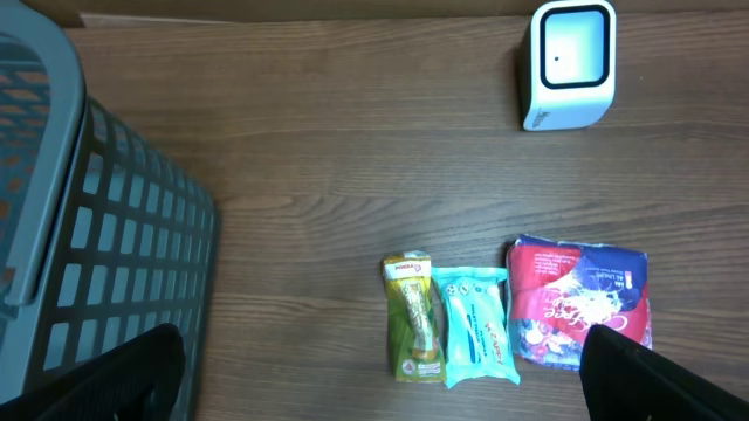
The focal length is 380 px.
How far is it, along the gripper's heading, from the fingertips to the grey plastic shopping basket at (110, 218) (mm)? 162
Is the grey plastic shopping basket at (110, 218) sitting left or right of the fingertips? left
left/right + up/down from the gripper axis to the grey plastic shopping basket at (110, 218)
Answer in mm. left by 184, down by 47
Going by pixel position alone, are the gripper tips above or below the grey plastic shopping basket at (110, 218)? below
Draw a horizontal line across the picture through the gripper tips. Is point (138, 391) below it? yes
